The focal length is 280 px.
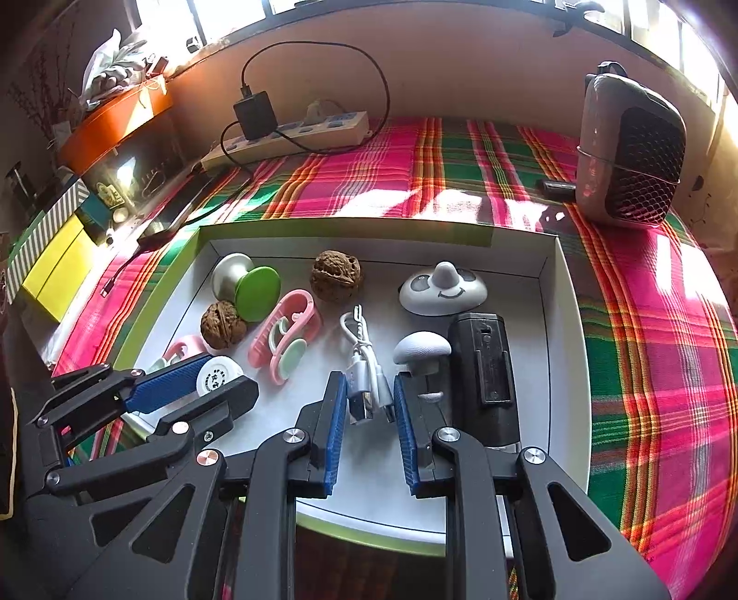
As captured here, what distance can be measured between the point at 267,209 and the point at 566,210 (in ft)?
0.881

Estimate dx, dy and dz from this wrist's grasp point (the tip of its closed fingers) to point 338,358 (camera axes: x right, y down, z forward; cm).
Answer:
(-1.6, -1.1, 1.4)

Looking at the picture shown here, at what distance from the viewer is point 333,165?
0.271 meters

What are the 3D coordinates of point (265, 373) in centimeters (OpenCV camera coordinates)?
(-5.5, 3.4, 14.4)

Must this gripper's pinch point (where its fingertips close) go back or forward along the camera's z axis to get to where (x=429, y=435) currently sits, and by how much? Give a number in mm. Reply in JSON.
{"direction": "back", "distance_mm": 50}

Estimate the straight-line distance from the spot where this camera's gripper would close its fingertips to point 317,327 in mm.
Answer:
44

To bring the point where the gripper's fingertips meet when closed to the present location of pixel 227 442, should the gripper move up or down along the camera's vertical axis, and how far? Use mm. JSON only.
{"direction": "down", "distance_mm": 33}

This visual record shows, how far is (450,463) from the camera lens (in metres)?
0.070

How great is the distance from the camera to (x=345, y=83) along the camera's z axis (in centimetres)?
32.8

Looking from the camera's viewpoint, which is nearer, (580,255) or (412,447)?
(412,447)

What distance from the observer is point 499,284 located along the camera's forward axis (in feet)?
0.501

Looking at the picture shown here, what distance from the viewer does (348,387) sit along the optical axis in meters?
0.118

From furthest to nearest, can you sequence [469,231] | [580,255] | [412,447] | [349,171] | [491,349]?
[349,171]
[580,255]
[469,231]
[491,349]
[412,447]

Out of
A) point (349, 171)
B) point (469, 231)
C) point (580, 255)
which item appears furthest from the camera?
point (349, 171)

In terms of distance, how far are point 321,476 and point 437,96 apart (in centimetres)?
45.3

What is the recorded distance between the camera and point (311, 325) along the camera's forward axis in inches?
5.73

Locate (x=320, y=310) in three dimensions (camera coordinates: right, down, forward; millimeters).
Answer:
(-27, 1, 162)

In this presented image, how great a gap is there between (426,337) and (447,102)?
0.390 m

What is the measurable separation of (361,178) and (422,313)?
0.580 feet

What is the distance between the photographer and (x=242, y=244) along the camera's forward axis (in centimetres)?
19.0

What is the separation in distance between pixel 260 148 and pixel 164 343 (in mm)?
287

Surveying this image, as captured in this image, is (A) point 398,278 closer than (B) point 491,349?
No

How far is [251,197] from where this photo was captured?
0.873 feet

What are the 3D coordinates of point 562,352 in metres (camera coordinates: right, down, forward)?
(0.091, 0.020, 0.108)

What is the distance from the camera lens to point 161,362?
0.425 ft

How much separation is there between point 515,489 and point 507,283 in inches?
4.72

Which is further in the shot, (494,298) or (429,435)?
(494,298)
